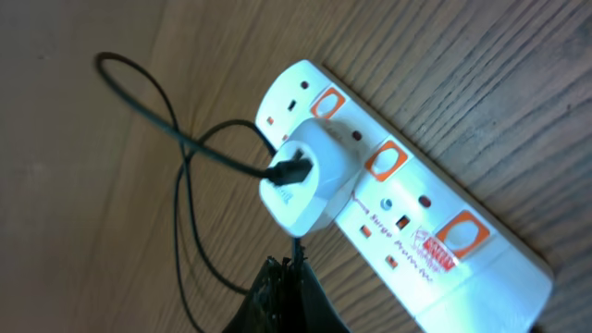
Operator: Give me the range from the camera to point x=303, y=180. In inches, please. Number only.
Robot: 6.6
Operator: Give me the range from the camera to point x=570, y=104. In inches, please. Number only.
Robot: 5.5
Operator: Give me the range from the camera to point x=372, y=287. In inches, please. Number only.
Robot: 8.4
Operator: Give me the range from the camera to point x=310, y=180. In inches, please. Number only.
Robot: 6.5
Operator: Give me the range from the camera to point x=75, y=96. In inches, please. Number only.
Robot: 16.2
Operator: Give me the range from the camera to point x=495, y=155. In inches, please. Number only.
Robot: 6.3
